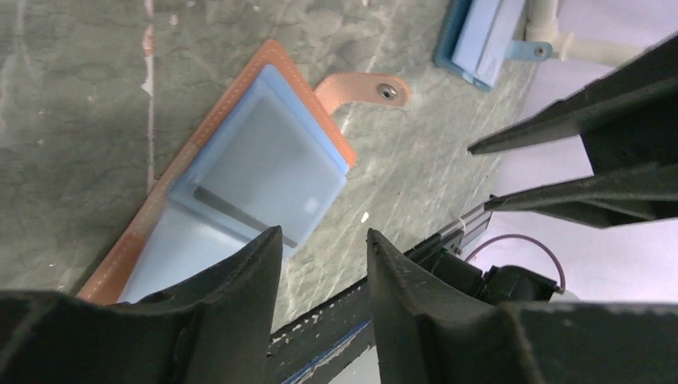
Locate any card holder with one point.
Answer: 248,164
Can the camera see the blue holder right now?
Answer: yes
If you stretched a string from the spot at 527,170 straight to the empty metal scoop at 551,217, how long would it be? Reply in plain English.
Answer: I can't tell, because I don't see any empty metal scoop.
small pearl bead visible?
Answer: no
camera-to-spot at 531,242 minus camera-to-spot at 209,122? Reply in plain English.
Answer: Relative to the camera, the spot at 531,242 is deeper than the spot at 209,122 by 509 mm.
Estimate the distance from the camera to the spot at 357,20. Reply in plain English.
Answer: Along the camera's viewing axis, the spot at 357,20 is 193 mm out.
